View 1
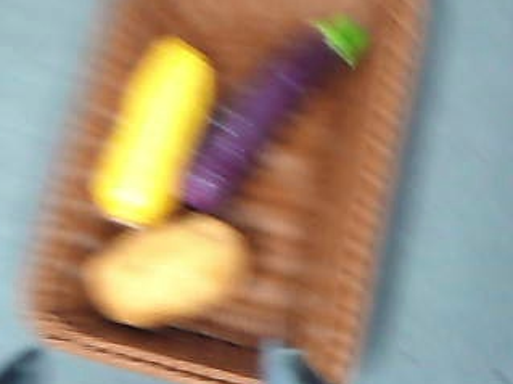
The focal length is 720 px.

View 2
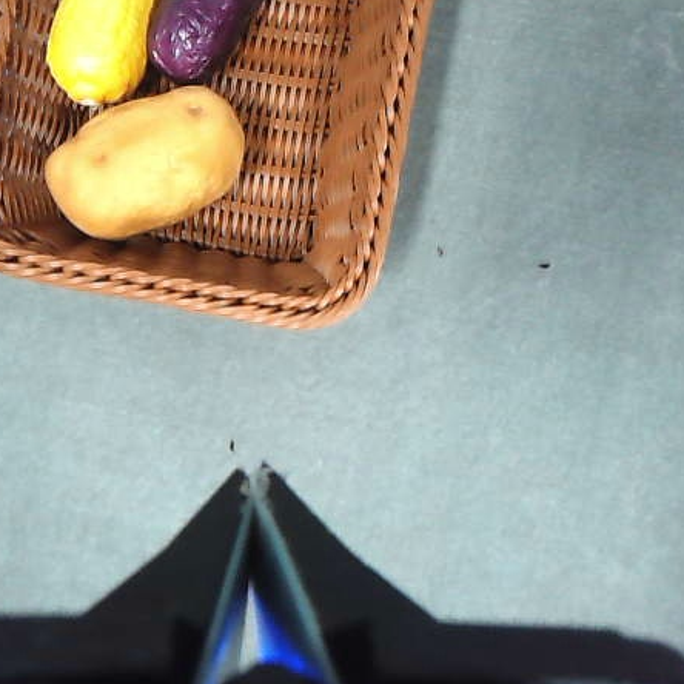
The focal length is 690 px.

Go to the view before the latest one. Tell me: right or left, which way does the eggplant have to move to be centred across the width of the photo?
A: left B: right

A

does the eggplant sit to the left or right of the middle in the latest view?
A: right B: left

B

